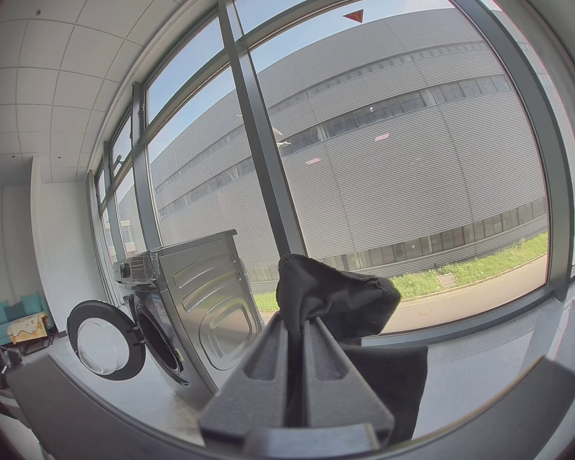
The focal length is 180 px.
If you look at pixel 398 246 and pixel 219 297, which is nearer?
pixel 219 297

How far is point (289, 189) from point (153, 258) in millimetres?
682

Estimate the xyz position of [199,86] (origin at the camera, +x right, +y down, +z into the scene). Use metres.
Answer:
(-0.704, -1.121, 1.074)

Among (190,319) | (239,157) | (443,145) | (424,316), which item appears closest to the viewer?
(190,319)

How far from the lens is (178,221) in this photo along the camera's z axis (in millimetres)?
1399

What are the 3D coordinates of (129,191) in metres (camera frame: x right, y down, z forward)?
(-2.090, -0.476, 1.865)

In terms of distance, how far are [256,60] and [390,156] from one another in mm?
987

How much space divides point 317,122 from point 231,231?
2.173 ft

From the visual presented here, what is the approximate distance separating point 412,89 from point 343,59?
14.46 inches

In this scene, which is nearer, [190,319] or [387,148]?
[190,319]

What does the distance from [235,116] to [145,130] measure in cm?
131.7

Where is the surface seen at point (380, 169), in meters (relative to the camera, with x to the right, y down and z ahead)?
(0.418, -0.265, 0.720)

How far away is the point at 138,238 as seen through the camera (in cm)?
185.7

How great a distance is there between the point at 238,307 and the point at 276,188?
556mm

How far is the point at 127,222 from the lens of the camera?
2.021m

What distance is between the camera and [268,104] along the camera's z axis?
2.806 feet

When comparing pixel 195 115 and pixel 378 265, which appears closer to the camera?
pixel 378 265

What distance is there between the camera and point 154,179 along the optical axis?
152.9 centimetres

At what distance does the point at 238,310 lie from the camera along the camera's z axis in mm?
701

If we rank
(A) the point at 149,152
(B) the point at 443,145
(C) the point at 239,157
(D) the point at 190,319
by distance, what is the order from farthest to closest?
(A) the point at 149,152
(C) the point at 239,157
(B) the point at 443,145
(D) the point at 190,319

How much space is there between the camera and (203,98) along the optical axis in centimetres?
108.9

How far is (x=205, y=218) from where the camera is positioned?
4.021 feet

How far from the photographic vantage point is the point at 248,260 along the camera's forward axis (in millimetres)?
1102
